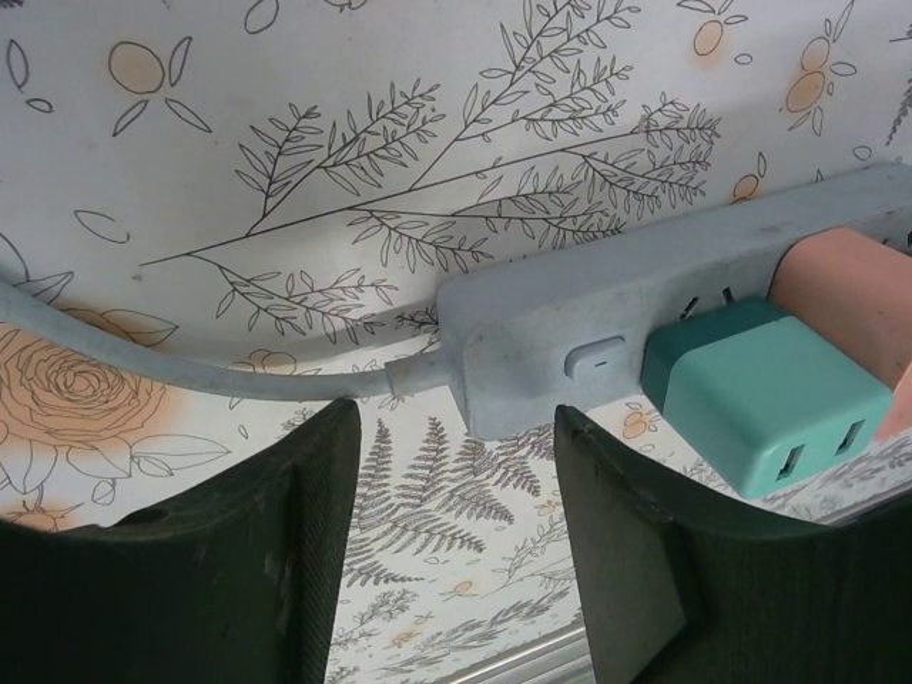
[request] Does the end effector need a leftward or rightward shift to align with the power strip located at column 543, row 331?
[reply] Right
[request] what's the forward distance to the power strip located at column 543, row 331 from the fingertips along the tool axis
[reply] ~0.5 inches
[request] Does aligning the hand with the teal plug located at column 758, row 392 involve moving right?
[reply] Yes
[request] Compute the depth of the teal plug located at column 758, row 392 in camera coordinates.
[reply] ~5.3 inches
